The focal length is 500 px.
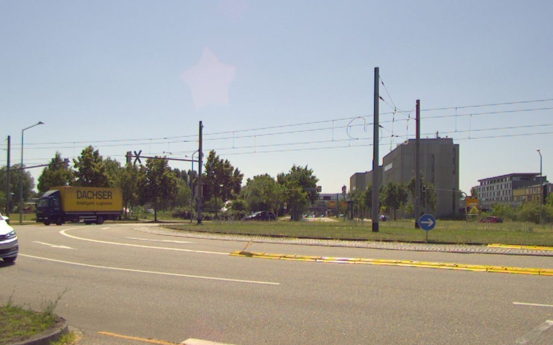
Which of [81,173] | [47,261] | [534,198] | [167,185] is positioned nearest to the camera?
[47,261]

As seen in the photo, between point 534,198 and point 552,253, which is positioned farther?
point 534,198

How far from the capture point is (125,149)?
45118 mm

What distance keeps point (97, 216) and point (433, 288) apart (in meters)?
46.2

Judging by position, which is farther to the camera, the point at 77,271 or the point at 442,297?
the point at 77,271

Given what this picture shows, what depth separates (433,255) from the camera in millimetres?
13954

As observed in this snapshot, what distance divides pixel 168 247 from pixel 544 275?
10151 millimetres

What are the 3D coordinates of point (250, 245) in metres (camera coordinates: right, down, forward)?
(-0.87, 2.32, 16.33)

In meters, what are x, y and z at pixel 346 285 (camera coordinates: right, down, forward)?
(1.21, 1.93, 8.87)

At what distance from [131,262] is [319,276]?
4755mm

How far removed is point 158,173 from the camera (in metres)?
66.6

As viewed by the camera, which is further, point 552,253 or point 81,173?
point 81,173

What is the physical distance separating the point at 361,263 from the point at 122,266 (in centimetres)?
556

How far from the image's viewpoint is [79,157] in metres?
61.2

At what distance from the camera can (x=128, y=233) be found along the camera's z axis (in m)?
22.5

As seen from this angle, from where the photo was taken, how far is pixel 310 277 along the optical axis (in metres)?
9.71

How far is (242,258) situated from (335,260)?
7.61 ft

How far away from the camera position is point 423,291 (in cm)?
839

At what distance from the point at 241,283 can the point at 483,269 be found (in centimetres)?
566

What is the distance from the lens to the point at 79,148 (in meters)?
60.0

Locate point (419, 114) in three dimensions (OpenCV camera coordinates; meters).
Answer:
(9.07, -3.55, 33.28)

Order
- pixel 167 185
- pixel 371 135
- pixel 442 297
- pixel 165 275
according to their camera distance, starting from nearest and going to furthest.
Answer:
pixel 442 297
pixel 165 275
pixel 371 135
pixel 167 185

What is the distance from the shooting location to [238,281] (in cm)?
887
